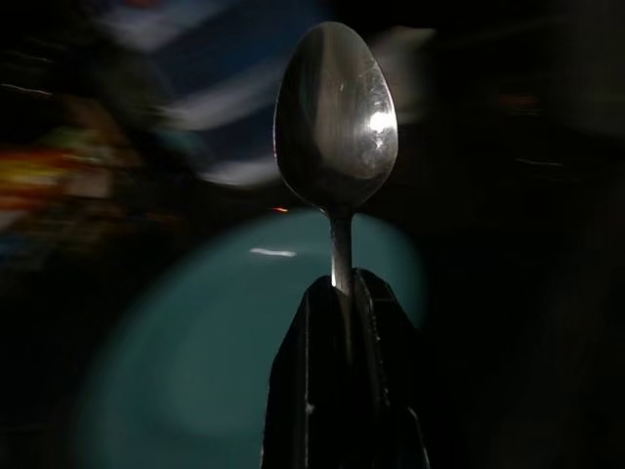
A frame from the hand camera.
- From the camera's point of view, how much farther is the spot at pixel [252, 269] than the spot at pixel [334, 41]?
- About 19cm.
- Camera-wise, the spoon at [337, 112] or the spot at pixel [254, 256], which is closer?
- The spoon at [337, 112].
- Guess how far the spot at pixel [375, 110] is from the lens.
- About 13cm.
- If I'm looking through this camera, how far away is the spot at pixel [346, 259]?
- About 11cm.
